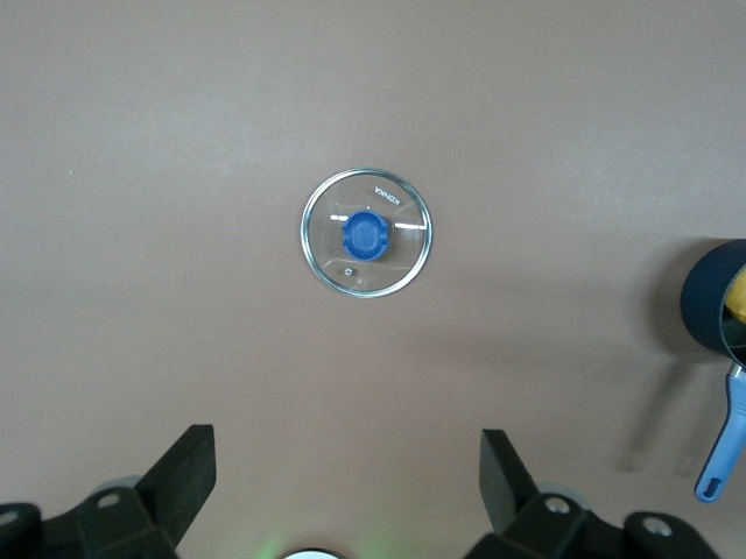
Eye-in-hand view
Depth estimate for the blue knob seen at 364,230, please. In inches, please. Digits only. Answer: 21.5
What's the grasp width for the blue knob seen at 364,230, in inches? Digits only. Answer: 2.1
